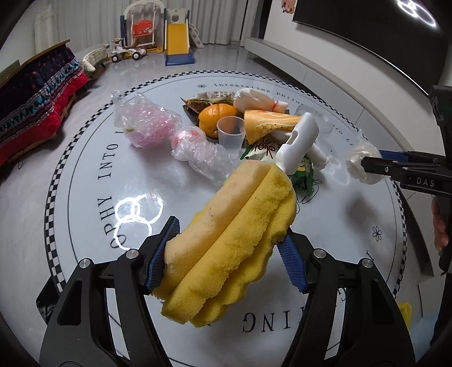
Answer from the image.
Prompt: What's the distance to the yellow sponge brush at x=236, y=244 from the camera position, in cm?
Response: 8 centimeters or so.

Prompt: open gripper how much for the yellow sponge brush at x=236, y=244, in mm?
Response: I'd say 17 millimeters.

